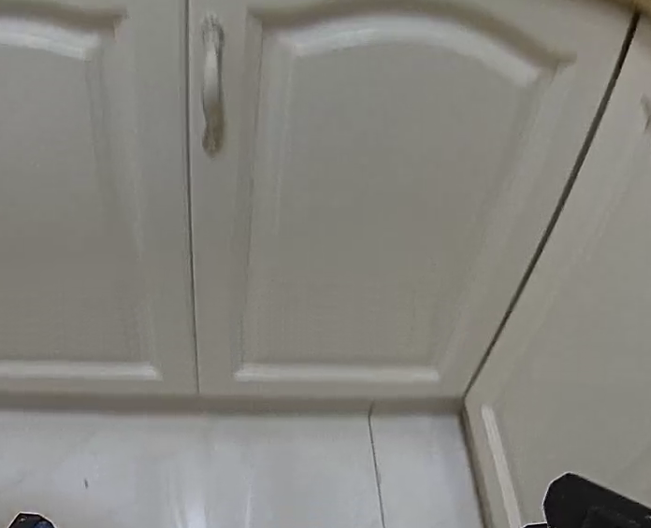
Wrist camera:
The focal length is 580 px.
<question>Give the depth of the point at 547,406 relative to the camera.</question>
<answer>Looks like 74.0cm.</answer>
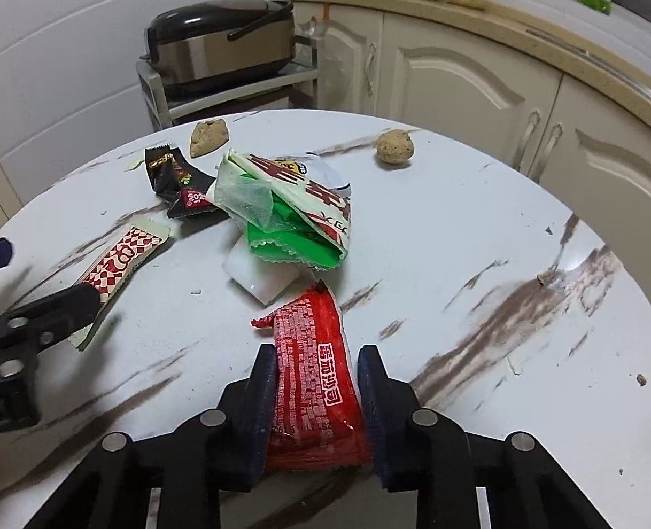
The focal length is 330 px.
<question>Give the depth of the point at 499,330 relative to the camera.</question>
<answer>Looks like 13.1cm.</answer>
